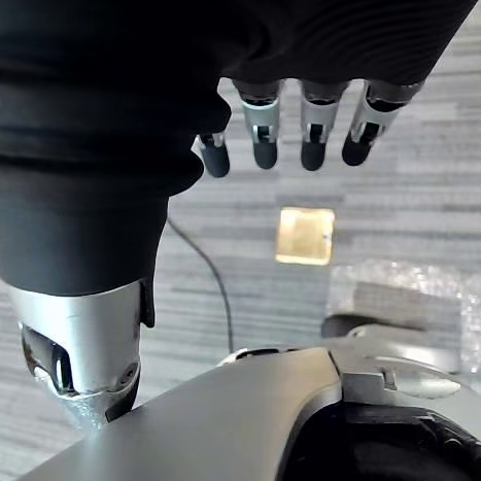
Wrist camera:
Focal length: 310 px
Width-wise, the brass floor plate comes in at 110 millimetres.
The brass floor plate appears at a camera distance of 618 millimetres.
